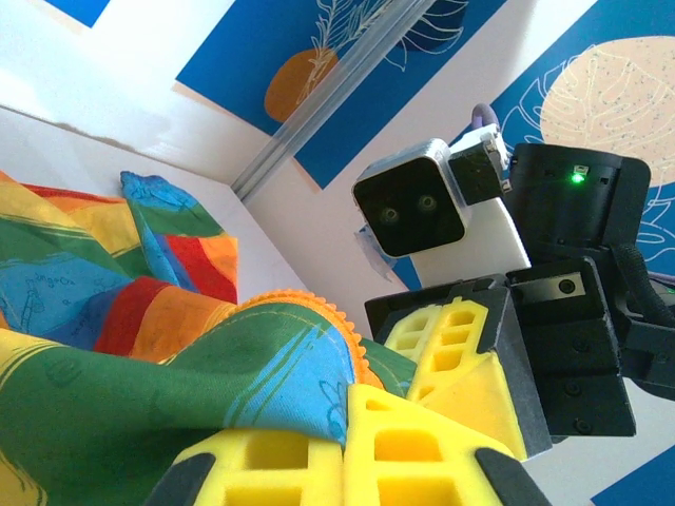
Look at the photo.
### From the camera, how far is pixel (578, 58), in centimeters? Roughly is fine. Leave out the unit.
65

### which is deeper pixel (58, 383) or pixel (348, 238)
pixel (348, 238)

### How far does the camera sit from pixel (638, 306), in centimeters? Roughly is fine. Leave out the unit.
22

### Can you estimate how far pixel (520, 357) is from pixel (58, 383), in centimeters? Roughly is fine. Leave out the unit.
13

